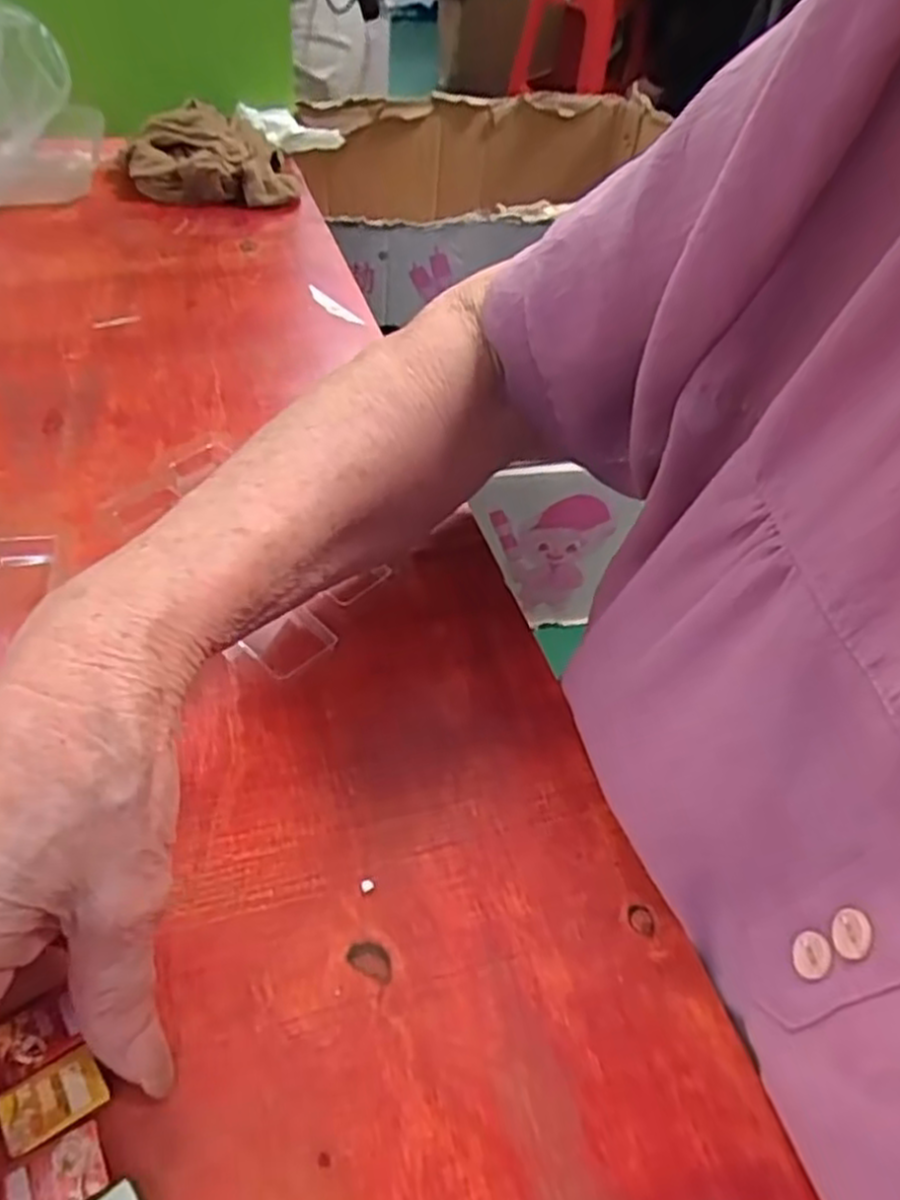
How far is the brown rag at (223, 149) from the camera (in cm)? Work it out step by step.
Edge pixels: (125, 168), (299, 177)
Real span ≈ 13.4 cm
Span in the image = √((299 − 125)² + (177 − 168)²) = 174 px
Focal length ≈ 800 px
Distance = focal length × real span / span in the image = 800 × 13.4 / 174 = 61.6 cm
